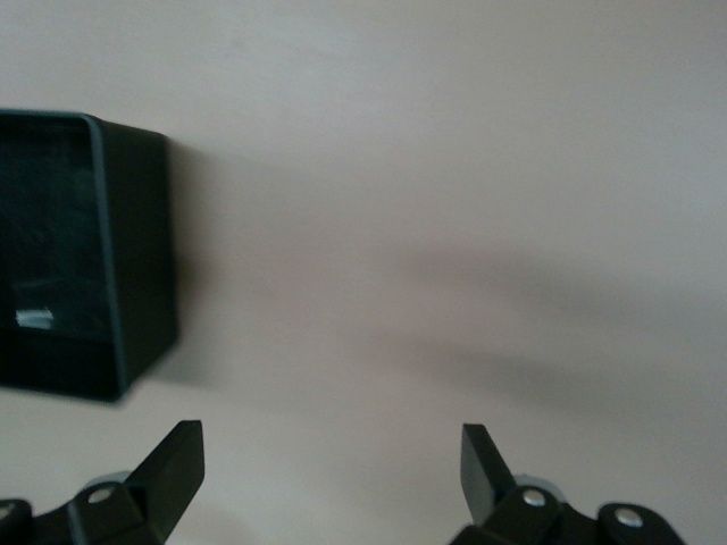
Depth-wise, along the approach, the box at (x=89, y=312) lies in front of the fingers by 30.2 centimetres.
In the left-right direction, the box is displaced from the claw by 28.1 centimetres left.
